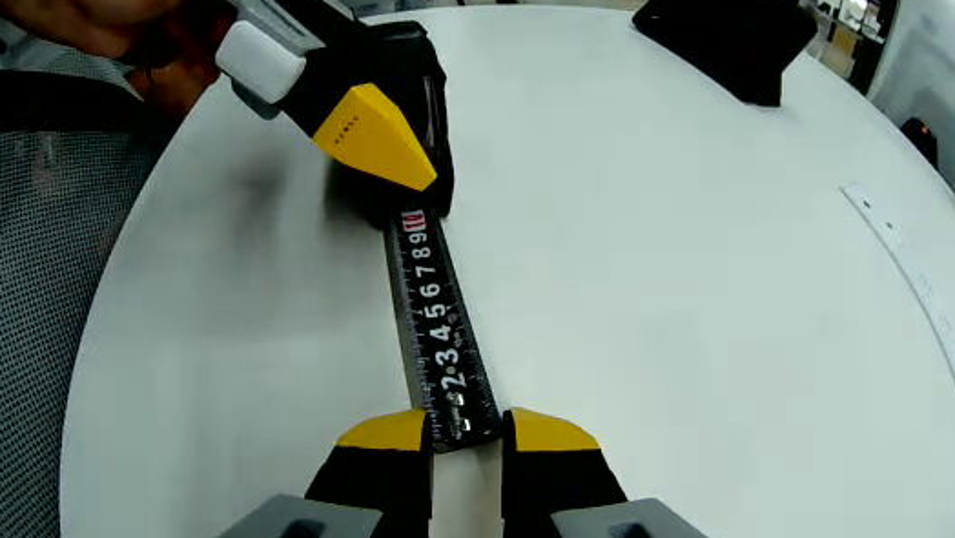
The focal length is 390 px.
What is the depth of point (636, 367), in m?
0.14
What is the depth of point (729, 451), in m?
0.11
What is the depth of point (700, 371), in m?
0.14
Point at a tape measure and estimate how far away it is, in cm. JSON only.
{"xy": [451, 389], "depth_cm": 11.6}
